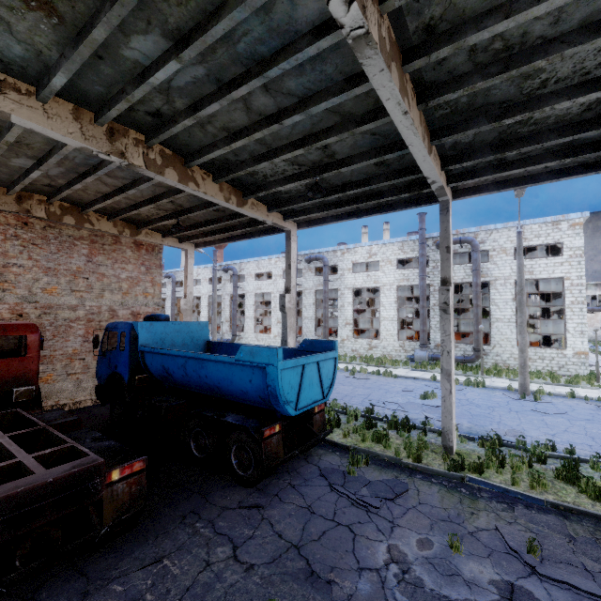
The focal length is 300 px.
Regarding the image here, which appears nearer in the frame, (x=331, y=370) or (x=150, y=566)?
(x=150, y=566)

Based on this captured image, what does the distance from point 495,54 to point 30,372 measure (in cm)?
1306

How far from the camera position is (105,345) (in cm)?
1371

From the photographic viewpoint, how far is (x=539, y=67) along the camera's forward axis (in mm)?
4906

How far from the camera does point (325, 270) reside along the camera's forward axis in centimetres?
3111

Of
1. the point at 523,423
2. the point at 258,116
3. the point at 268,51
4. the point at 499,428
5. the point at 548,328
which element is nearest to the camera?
the point at 268,51

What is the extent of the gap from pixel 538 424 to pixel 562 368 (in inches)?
549

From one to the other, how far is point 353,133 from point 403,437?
9.12 metres

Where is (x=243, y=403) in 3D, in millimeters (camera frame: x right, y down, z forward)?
(-1500, 2715, 7934)

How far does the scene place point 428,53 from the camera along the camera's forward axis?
4.80 metres

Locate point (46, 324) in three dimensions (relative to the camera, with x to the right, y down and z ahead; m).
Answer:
(-10.12, 0.95, 11.97)

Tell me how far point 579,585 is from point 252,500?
5.51m

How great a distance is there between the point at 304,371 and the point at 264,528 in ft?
10.3

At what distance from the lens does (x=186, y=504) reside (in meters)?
6.31

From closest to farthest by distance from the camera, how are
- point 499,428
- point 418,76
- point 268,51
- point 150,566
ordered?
point 150,566 → point 268,51 → point 418,76 → point 499,428

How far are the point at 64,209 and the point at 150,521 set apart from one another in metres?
11.9

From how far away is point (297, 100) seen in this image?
625cm

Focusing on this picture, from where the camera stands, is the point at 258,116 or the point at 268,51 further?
the point at 258,116

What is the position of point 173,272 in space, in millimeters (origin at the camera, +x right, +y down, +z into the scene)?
(-20523, -4468, 48469)

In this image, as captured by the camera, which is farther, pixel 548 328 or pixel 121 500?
pixel 548 328

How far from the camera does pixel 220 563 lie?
15.8 feet

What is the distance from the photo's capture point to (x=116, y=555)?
4965 mm

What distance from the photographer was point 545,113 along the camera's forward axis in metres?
6.24
